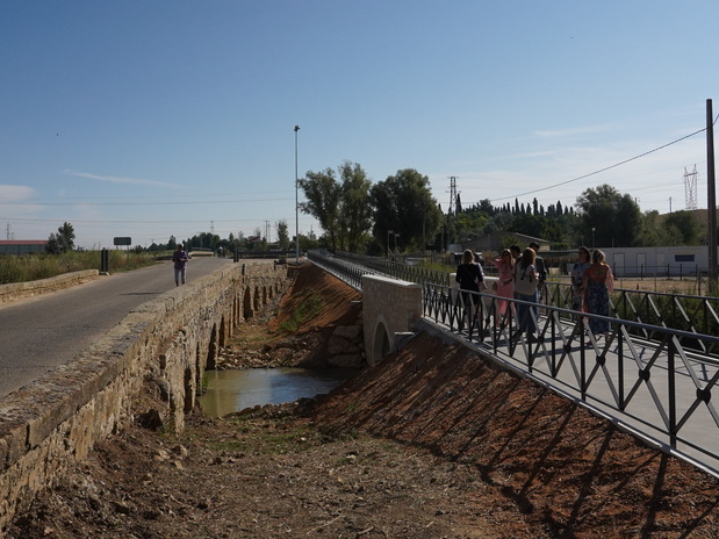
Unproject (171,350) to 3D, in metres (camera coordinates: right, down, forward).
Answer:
(-3.04, 1.30, 11.72)

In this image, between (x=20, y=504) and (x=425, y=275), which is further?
(x=425, y=275)

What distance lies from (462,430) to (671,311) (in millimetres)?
5482

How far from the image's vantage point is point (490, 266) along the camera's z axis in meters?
42.3

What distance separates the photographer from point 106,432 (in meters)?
6.93

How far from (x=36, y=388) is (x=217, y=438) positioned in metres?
5.35

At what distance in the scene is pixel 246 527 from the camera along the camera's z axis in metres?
6.14

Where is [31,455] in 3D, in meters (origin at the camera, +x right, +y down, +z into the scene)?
(-2.17, 1.24, 4.78)

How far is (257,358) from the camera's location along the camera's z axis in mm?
25314

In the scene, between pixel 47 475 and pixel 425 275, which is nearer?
pixel 47 475

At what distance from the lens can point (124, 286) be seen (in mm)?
22583

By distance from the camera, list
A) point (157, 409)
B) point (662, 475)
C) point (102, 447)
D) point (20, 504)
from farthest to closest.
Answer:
point (157, 409)
point (102, 447)
point (662, 475)
point (20, 504)

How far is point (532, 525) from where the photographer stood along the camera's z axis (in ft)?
18.0

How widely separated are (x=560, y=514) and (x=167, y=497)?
3.16 meters

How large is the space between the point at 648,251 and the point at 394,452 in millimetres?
49712

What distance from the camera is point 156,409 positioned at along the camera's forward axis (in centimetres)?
887

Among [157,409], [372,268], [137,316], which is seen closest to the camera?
[157,409]

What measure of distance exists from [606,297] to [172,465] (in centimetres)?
649

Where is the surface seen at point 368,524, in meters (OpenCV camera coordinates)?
(0.06, 2.06, 6.16)

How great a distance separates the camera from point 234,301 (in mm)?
32638

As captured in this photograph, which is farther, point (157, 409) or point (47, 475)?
point (157, 409)

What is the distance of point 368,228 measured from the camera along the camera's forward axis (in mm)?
75753

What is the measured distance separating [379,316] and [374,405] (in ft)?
26.1
